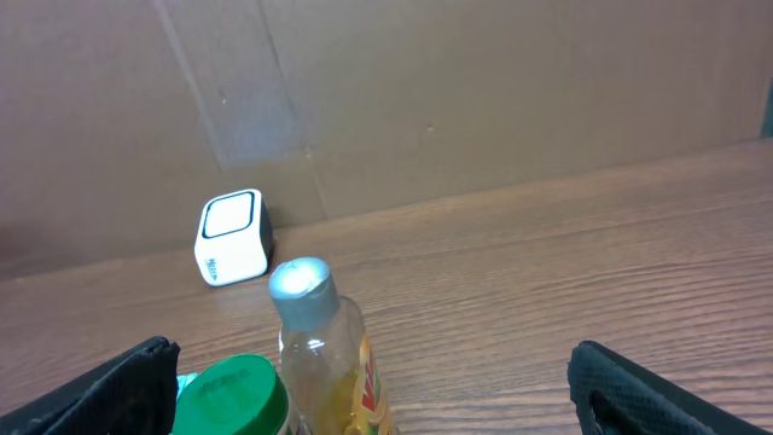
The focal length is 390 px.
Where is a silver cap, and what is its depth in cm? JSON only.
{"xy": [302, 285], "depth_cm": 18.4}
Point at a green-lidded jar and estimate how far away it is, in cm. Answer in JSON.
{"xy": [232, 402], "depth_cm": 23.3}
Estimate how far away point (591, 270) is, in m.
0.40
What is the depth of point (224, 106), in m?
0.59
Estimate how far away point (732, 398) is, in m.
0.25
